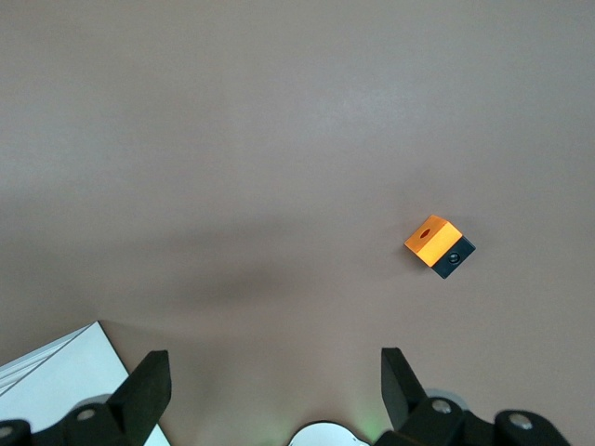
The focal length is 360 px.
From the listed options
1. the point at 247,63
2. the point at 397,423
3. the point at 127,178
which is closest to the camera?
the point at 397,423

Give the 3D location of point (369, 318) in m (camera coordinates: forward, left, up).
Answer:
(0.669, -0.130, -0.175)

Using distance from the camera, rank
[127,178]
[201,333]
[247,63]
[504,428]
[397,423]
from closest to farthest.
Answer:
[504,428] → [397,423] → [247,63] → [127,178] → [201,333]

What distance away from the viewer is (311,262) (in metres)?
0.650

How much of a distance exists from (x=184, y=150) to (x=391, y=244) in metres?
0.398

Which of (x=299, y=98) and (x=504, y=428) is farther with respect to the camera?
(x=299, y=98)

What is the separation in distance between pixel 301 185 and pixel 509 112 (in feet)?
1.202

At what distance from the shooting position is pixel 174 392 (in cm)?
70.4

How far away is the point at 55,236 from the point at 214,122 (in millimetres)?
361

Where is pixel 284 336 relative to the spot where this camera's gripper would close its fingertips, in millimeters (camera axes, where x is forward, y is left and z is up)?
(515, 19, -153)

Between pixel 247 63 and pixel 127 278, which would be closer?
pixel 247 63

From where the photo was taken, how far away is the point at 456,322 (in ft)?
2.189

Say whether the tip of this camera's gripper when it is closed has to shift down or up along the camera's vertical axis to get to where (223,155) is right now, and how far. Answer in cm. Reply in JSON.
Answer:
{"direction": "up", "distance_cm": 17.8}

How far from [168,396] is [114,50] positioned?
618 mm

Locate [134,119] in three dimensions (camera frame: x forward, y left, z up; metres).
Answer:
(0.609, 0.282, 0.179)

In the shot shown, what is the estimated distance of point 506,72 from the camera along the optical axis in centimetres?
58.2

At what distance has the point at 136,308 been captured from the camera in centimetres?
67.2

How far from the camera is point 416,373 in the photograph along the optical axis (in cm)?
68.9

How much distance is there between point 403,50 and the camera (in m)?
0.579

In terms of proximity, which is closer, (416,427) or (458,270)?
(416,427)

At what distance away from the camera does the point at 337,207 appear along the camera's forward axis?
0.631 m

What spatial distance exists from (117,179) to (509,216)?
27.26 inches

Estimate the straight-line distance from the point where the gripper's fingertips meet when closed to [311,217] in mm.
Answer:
477

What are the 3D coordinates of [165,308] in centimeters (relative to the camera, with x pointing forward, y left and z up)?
(67.1, 25.2, -15.7)

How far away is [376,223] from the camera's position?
2.082ft

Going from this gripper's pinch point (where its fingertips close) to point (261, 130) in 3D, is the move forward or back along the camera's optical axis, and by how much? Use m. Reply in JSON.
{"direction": "forward", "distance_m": 0.445}

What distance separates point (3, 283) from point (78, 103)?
369 millimetres
